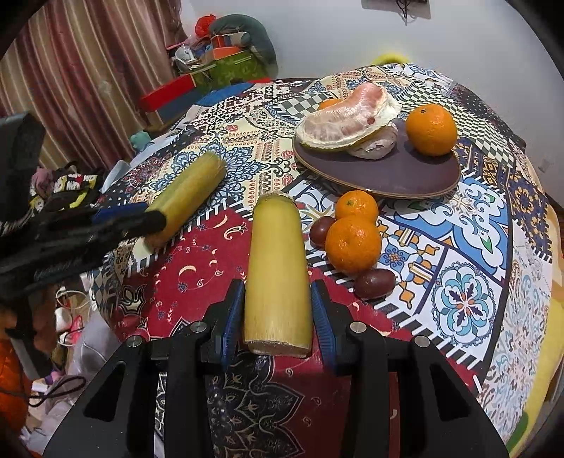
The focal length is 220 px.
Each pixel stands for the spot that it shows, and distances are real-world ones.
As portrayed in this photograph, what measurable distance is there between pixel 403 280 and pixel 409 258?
19mm

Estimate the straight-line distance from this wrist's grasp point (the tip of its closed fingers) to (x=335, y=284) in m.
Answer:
0.038

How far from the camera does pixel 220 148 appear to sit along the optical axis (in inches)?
10.36

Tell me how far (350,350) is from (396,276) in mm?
82

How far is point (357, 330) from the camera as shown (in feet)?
0.237

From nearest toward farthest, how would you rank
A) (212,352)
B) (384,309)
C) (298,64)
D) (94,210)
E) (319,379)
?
1. (212,352)
2. (319,379)
3. (384,309)
4. (94,210)
5. (298,64)

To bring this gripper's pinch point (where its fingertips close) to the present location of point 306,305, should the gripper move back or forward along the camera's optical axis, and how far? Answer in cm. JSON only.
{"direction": "back", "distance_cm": 2.9}

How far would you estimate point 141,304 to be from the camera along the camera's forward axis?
0.143 metres

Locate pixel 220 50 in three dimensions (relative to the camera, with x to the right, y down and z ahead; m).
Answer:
(-0.378, -1.268, 1.068)

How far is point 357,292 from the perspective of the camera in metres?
0.123

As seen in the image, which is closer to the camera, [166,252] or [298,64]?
[166,252]

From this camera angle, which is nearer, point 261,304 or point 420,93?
point 261,304

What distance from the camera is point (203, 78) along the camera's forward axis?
1.231 m

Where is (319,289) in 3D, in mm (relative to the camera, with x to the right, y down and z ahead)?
(21, 27, 104)

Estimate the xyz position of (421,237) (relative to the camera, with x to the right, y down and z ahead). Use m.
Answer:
(0.111, 0.002, 0.139)

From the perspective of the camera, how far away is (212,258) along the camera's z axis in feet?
0.529

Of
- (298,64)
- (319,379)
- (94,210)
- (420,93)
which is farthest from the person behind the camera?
(298,64)

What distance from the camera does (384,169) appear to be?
0.195 metres

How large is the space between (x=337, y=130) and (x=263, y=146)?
9.7cm

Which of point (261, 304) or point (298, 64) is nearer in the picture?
point (261, 304)

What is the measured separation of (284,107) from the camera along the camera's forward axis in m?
0.300

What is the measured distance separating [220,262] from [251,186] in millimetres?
86

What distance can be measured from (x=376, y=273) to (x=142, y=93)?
1.941 m

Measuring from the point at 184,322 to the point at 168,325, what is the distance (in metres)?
0.013

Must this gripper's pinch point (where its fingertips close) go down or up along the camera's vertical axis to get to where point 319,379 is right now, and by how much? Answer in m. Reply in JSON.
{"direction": "down", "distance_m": 0.039}

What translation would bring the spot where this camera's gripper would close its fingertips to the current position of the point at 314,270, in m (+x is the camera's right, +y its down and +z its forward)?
(0.025, -0.013, 0.015)

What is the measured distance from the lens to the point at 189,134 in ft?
1.197
